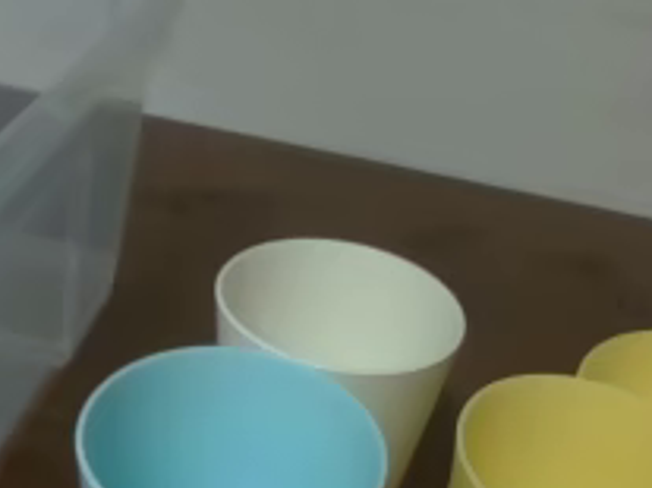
Input: What's the camera depth reading for pixel (130, 83), in millimeters? Number only.
Output: 362
Input: What's the camera depth reading for pixel (36, 448), in millimeters? Number only.
Output: 358
Input: What's the camera depth reading for pixel (152, 168), in millimeters? Number only.
Output: 566
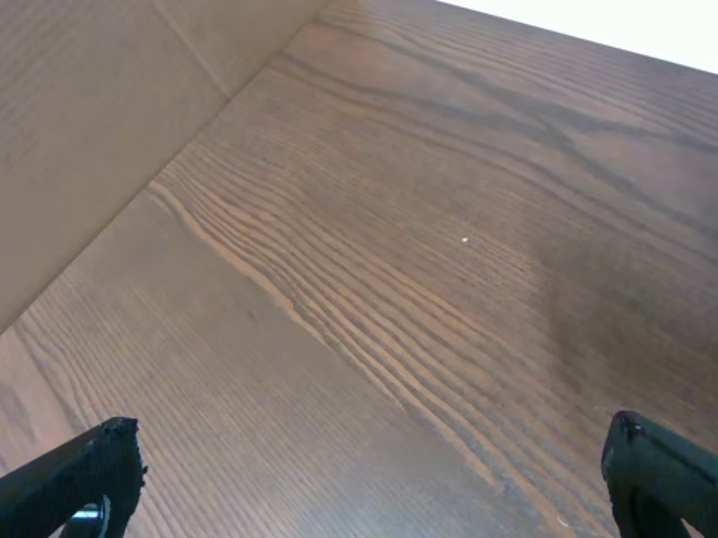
Input: What's the camera depth reading for pixel (159, 489), in millimeters? Number only.
Output: 361
Input: What's the camera depth reading for pixel (445, 147), in millimeters? Number only.
Output: 428
Input: What's the camera depth reading for pixel (65, 322), in millimeters? Number only.
Output: 470
